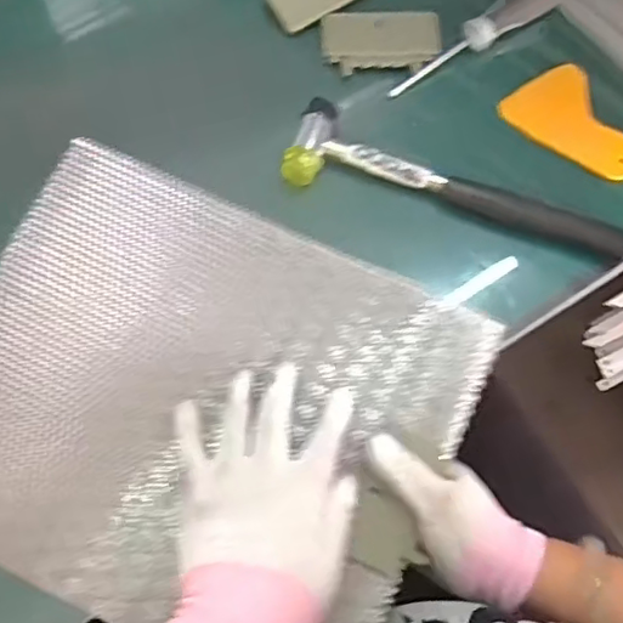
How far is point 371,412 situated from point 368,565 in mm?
96

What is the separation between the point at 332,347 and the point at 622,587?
0.227m

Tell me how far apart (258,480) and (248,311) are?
12.3 centimetres

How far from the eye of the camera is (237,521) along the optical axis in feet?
1.358

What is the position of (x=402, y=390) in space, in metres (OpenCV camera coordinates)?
(0.060, 0.053, 0.473)

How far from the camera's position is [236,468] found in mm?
432

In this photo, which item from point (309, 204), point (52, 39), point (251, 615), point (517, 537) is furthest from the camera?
point (52, 39)

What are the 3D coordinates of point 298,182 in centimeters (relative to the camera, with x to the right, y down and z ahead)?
(-0.9, -9.1, 51.6)

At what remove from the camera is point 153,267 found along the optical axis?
1.665 ft

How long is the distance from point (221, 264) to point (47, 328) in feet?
0.412

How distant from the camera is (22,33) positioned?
70.0cm

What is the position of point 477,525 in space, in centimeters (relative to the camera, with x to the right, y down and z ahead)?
(10.1, 13.0, 42.8)

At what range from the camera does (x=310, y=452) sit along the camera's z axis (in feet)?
1.424

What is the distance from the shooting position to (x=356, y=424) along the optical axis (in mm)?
456

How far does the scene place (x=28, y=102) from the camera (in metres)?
0.733

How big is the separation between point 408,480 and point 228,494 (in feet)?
0.355

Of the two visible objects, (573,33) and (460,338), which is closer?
(460,338)

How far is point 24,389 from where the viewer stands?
47.4 centimetres

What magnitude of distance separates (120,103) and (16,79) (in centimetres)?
10.4

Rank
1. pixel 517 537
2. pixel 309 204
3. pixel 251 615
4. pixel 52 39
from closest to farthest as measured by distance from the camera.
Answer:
1. pixel 251 615
2. pixel 517 537
3. pixel 309 204
4. pixel 52 39

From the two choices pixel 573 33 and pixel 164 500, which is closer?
pixel 164 500

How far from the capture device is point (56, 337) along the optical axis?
1.601ft
